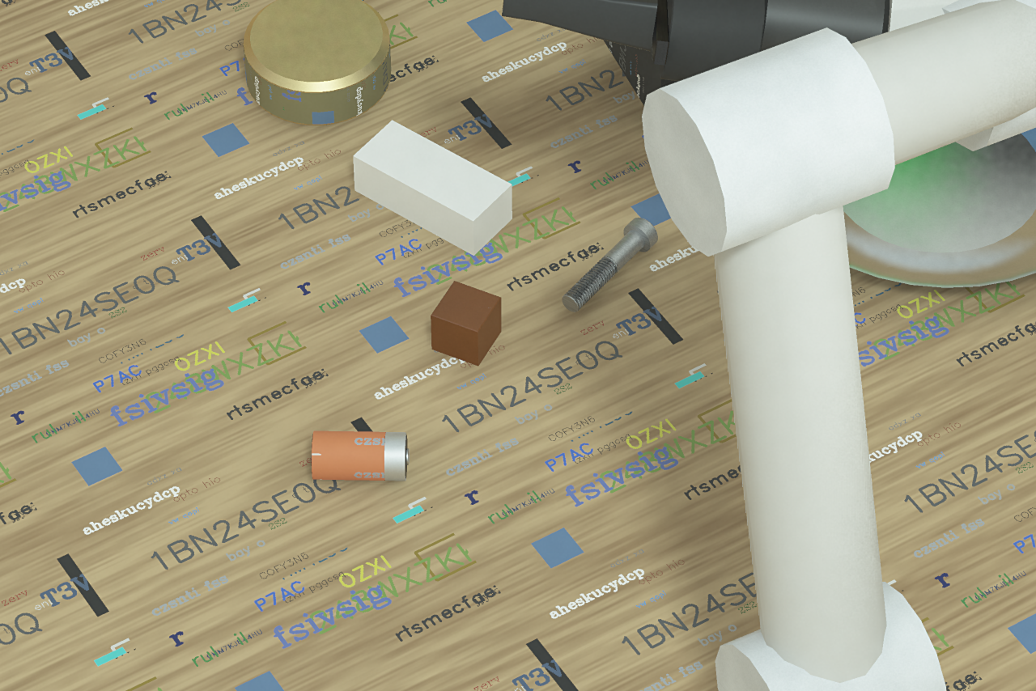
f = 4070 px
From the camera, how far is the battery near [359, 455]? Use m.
2.16 m, roughly.
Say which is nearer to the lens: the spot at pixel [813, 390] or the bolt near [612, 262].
The nearer one is the spot at pixel [813, 390].
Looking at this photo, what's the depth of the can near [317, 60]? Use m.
The depth is 2.34 m.
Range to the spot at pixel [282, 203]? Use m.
2.31 m or so.
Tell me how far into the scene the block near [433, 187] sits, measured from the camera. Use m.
Roughly 2.28 m.
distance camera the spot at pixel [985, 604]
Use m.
It's roughly 2.12 m from the lens.
